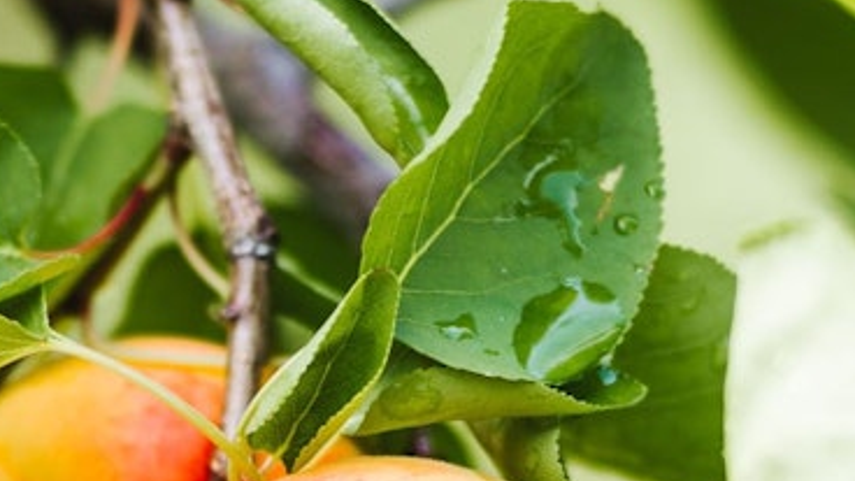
[INFO] the fruit stem seen at 142,382 observed depth: 31.2 centimeters.
[INFO] the spot at pixel 417,372 depth: 30.2 centimeters.
[INFO] straight-line distance the spot at pixel 588,135 to the spot at pixel 417,372: 3.0 centimeters.
[INFO] the spot at pixel 458,340 depth (from camera): 30.3 centimeters.
